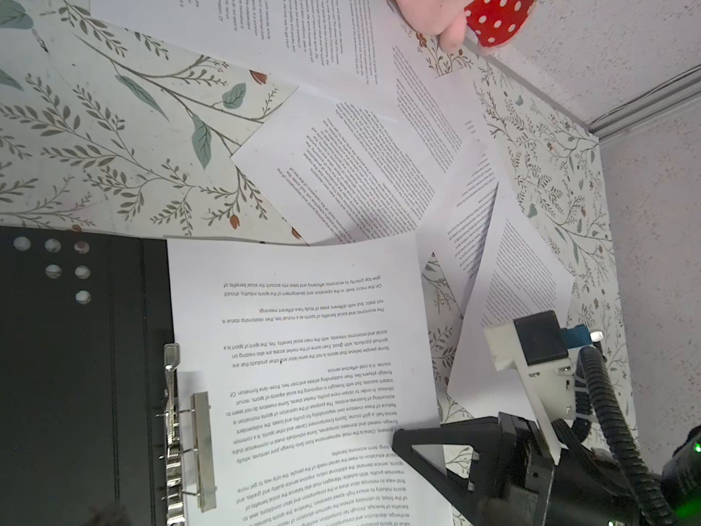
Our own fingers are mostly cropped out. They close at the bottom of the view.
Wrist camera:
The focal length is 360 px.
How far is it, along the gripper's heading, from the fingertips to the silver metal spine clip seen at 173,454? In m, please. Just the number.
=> 0.115
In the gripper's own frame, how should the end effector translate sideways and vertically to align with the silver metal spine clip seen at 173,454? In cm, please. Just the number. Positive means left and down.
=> (8.8, 9.5)
